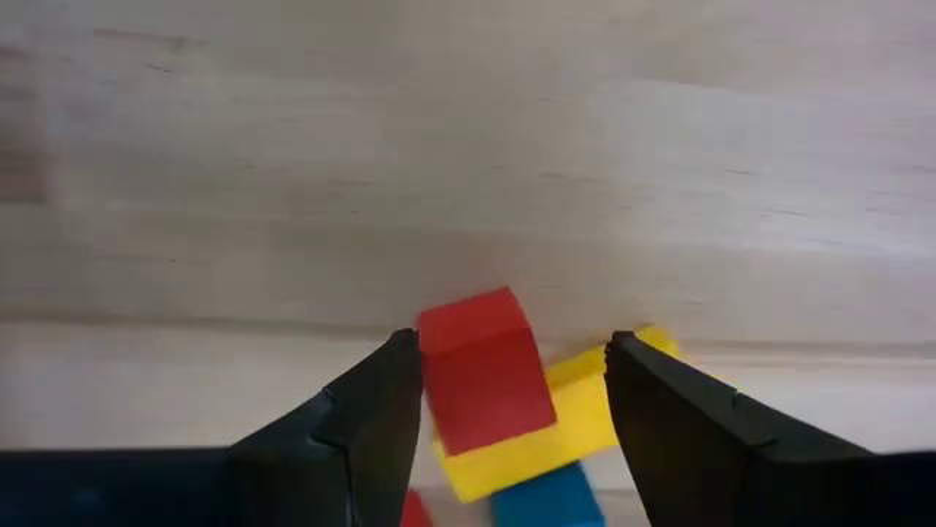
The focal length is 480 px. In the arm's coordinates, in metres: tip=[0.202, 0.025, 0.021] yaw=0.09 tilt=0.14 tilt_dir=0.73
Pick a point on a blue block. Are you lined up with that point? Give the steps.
Blue block: pixel (549, 496)
Where the gripper would land: (513, 345)
Offset right in the picture ≈ 0.014 m
Offset up in the picture ≈ -0.055 m
Picture right, in the arm's axes = (cos(yaw), sin(yaw)) = (cos(0.09), sin(0.09)) = (0.996, 0.090)
Picture up, in the arm's axes = (-sin(yaw), cos(yaw)) = (-0.090, 0.996)
Move = offset right · picture right + offset up · picture up = 0.014 · (0.996, 0.090) + (-0.055) · (-0.090, 0.996) = (0.019, -0.054) m
Target = tip + move = (0.202, 0.025) + (0.019, -0.054) = (0.221, -0.029) m
Distance to move = √(0.019² + (-0.054)²) = 0.057 m
Lined up (within 0.02 m)? 0.057 ≥ 0.02, so no
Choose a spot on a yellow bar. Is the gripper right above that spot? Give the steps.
Yellow bar: pixel (585, 415)
Where the gripper would land: (513, 345)
Offset right in the picture ≈ 0.024 m
Offset up in the picture ≈ -0.030 m
Picture right, in the arm's axes = (cos(yaw), sin(yaw)) = (cos(0.09), sin(0.09)) = (0.996, 0.090)
Picture up, in the arm's axes = (-sin(yaw), cos(yaw)) = (-0.090, 0.996)
Move = offset right · picture right + offset up · picture up = 0.024 · (0.996, 0.090) + (-0.030) · (-0.090, 0.996) = (0.027, -0.028) m
Target = tip + move = (0.202, 0.025) + (0.027, -0.028) = (0.229, -0.003) m
Distance to move = √(0.027² + (-0.028)²) = 0.039 m
Lined up (within 0.02 m)? 0.039 ≥ 0.02, so no
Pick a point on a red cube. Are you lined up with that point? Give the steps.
Red cube: pixel (483, 368)
Where the gripper would land: (513, 345)
Offset right in the picture ≈ -0.008 m
Offset up in the picture ≈ -0.005 m
Picture right, in the arm's axes = (cos(yaw), sin(yaw)) = (cos(0.09), sin(0.09)) = (0.996, 0.090)
Picture up, in the arm's axes = (-sin(yaw), cos(yaw)) = (-0.090, 0.996)
Move = offset right · picture right + offset up · picture up = -0.008 · (0.996, 0.090) + (-0.005) · (-0.090, 0.996) = (-0.008, -0.006) m
Target = tip + move = (0.202, 0.025) + (-0.008, -0.006) = (0.194, 0.019) m
Distance to move = √((-0.008)² + (-0.006)²) = 0.010 m
Lined up (within 0.02 m)? 0.010 < 0.02, so yes
